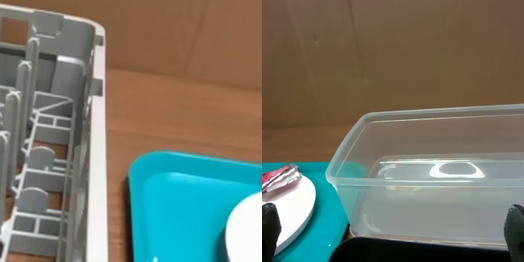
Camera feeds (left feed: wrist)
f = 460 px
**What is the distance between the camera and the point at (165, 43)? No need to be exact.**
0.61 metres

**Tell me which of the point at (42, 232) and the point at (36, 130) is more distant from the lens.**
The point at (36, 130)

**Camera distance of the point at (212, 66)? No need to be exact.**
0.63 metres

